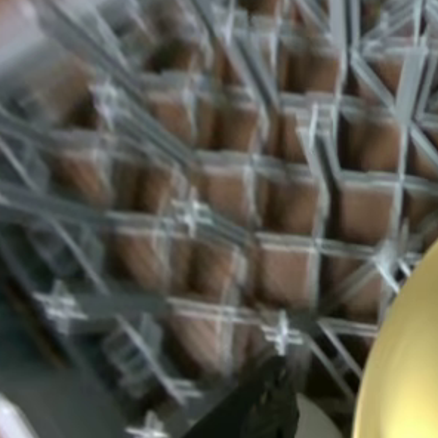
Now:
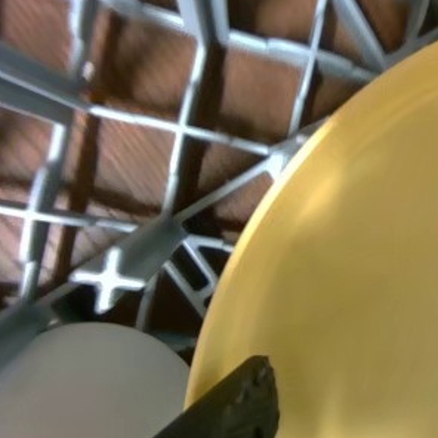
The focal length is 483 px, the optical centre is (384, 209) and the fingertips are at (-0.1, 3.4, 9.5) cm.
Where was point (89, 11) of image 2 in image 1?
[258, 185]
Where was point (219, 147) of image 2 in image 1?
[345, 260]
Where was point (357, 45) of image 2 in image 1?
[433, 169]
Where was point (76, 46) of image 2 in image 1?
[251, 208]
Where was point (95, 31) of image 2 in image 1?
[261, 196]
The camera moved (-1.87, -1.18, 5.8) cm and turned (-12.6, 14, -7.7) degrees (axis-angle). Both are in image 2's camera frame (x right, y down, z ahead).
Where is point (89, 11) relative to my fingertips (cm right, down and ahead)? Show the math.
Same point in image 1: (258, 185)
Lens distortion: small, but the shift is too small to rely on once the turn is undone
Estimated depth: about 16.1 cm
Right of the camera: about -10.0 cm
Down from the camera: about -6.7 cm
From the fingertips = (right, down, depth) - fingertips = (-10.0, -6.7, 16.1) - (-0.1, 3.4, 9.5) = (-9.9, -10.1, 6.6) cm
Is that point where the fingertips would close? no
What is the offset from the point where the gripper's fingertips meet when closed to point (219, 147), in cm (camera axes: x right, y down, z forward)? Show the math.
Same point in image 1: (345, 260)
Lens distortion: small, but the shift is too small to rely on once the turn is undone
Estimated depth: about 18.3 cm
Right of the camera = (x - centre x) * depth / focal length = (219 - 384) * 18.3 / 483 = -6.3 cm
Down from the camera = (y - centre y) * depth / focal length = (147 - 209) * 18.3 / 483 = -2.3 cm
From the fingertips = (right, down, depth) - fingertips = (-6.3, -2.3, 18.3) - (-0.1, 3.4, 9.5) = (-6.2, -5.7, 8.8) cm
Is that point where the fingertips would close? no
